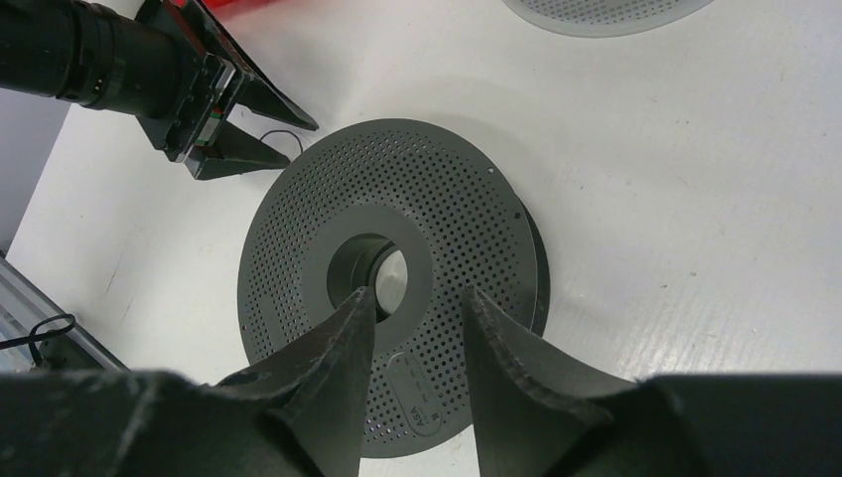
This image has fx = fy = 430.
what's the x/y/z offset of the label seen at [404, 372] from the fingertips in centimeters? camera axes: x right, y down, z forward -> (-0.8, 5.2, 8.2)
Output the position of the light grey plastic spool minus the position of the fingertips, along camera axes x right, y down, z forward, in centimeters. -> (11.7, -16.9, 13.9)
